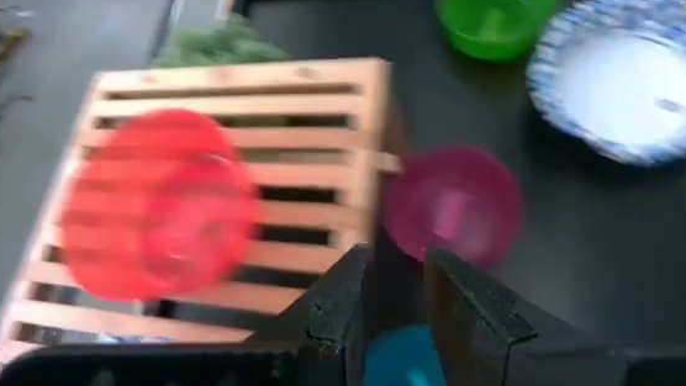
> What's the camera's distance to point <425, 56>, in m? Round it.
Roughly 0.48 meters.
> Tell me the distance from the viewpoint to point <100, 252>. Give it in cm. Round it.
Maybe 25 centimeters.
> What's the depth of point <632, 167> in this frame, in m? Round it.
Depth: 0.37 meters.
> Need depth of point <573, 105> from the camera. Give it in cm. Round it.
39 centimeters from the camera.
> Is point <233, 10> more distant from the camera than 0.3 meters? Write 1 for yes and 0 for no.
1
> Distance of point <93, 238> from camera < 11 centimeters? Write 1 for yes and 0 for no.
0
